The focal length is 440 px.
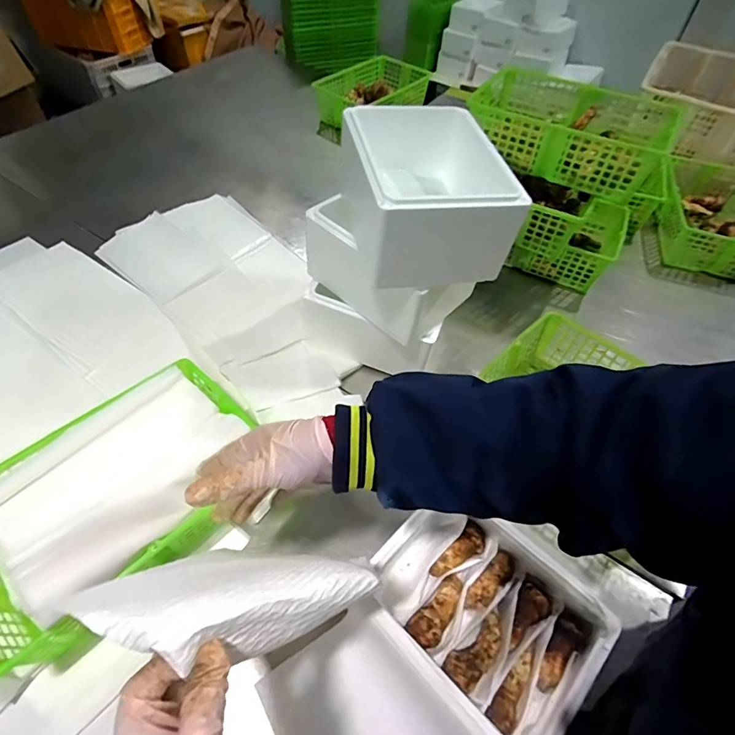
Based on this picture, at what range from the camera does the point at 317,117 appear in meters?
1.293

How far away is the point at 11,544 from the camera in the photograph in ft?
1.575

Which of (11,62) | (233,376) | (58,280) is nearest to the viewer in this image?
(233,376)

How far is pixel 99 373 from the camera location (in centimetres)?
74.7

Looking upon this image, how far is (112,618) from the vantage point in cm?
26.7

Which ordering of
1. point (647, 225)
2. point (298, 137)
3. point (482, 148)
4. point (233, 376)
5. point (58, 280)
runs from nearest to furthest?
point (482, 148), point (233, 376), point (58, 280), point (647, 225), point (298, 137)

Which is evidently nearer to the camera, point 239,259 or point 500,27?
point 239,259

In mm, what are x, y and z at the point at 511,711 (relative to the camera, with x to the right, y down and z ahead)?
(132, 316, 404)

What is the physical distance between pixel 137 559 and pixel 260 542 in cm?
16.3

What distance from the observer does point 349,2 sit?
148.3 centimetres

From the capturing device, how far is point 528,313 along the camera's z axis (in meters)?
0.888

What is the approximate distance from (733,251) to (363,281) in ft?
2.588

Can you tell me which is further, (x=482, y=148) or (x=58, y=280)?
(x=58, y=280)

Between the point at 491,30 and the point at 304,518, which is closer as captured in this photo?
the point at 304,518

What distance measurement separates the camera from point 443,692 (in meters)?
0.410

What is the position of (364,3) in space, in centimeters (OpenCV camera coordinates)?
(-0.9, -122.8, 148.9)

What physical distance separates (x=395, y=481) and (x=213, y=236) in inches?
31.29

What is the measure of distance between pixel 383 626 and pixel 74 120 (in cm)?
157.8

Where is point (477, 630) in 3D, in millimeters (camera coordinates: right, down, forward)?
(117, 280, 469)

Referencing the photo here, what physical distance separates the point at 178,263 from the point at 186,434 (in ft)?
1.482

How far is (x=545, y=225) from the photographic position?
0.777 meters

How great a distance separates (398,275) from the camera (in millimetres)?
541

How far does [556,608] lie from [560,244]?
604mm
